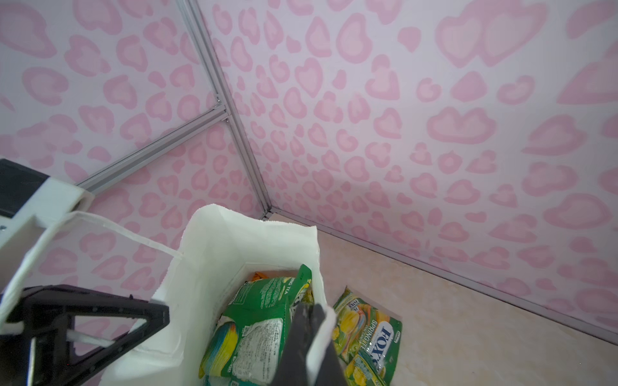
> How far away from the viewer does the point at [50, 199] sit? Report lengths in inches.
5.7in
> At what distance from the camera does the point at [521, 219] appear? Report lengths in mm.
414mm
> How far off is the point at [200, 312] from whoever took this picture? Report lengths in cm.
22.7cm
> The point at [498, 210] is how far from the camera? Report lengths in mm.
427mm
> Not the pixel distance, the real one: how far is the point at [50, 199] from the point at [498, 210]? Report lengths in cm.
62.0cm
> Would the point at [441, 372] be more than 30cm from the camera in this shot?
Yes
